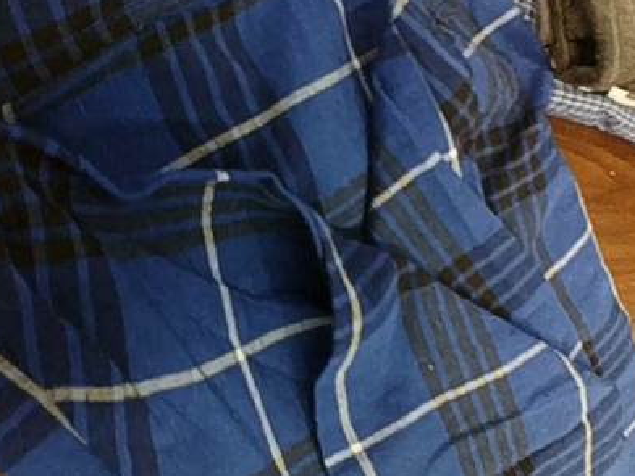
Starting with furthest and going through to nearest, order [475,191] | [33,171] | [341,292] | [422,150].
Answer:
[475,191]
[422,150]
[341,292]
[33,171]

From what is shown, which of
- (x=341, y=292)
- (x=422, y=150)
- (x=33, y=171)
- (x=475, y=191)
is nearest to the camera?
(x=33, y=171)

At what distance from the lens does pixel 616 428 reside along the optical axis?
23.0 cm

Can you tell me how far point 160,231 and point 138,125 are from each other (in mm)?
34

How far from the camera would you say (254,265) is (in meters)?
0.178

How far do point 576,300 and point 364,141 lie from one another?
0.451 ft

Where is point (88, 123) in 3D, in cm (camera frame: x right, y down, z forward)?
(-6.8, -3.4, 14.9)

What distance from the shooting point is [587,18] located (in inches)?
7.39

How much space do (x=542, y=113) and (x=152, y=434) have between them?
203 millimetres

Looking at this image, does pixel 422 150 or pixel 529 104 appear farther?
pixel 529 104

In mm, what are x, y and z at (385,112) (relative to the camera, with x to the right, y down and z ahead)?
(24, -45, 190)

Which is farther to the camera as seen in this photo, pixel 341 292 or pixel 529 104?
pixel 529 104

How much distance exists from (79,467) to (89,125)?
0.317 feet

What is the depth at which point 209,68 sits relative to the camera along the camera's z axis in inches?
6.42

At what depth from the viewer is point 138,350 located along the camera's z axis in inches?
5.24

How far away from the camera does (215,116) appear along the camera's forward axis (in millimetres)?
168

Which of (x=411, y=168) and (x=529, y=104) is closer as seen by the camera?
(x=411, y=168)

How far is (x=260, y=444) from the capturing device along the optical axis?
16.2 centimetres

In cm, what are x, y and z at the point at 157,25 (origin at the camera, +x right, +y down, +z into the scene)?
(-4.7, -6.3, 14.7)

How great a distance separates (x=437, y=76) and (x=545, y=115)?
0.071 metres

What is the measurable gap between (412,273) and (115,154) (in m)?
0.113

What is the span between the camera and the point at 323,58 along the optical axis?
0.604 feet

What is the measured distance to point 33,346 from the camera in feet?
0.373
